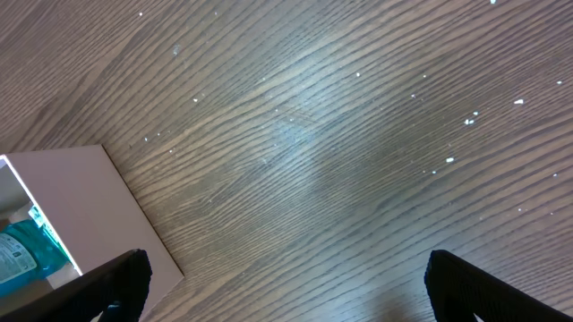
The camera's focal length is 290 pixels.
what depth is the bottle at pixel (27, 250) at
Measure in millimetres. 330 mm.
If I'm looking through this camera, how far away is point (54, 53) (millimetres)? 337 mm.
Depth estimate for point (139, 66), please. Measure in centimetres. 31.8 cm.
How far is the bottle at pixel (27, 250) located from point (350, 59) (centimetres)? 41.3 cm.
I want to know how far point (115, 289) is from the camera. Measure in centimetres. 7.7 cm.
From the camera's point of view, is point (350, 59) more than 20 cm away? Yes.
